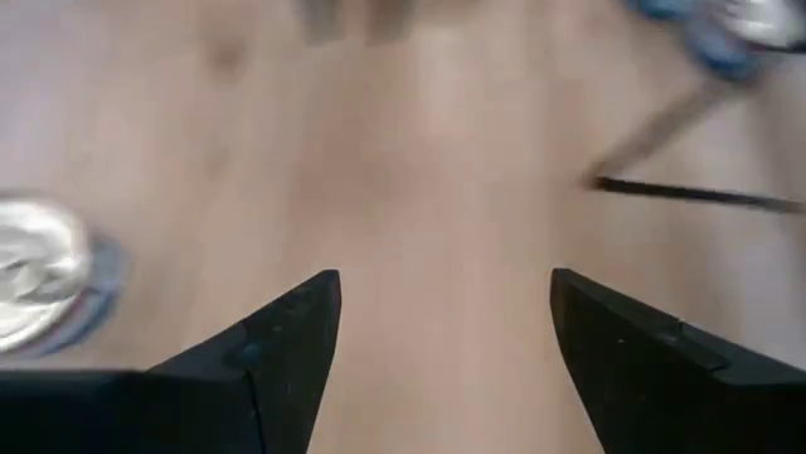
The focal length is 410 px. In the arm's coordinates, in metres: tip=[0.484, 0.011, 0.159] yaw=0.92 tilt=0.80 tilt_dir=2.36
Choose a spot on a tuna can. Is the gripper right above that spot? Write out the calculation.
Tuna can: at (59, 259)
Going straight down, the gripper lands at: (382, 364)
Offset right in the image ≈ -0.176 m
Offset up in the image ≈ 0.045 m
Image right, in the arm's axes = (cos(yaw), sin(yaw)) = (cos(0.92), sin(0.92)) = (0.606, 0.796)
Image up, in the arm's axes = (-sin(yaw), cos(yaw)) = (-0.796, 0.606)
Move = offset right × image right + offset up × image up = -0.176 × (0.606, 0.796) + 0.045 × (-0.796, 0.606) = (-0.142, -0.113) m
Target = tip + move = (0.484, 0.011) + (-0.142, -0.113) = (0.342, -0.102) m
Distance to move = √((-0.142)² + (-0.113)²) = 0.181 m
Lined up (within 0.02 m)? 0.181 ≥ 0.02, so no
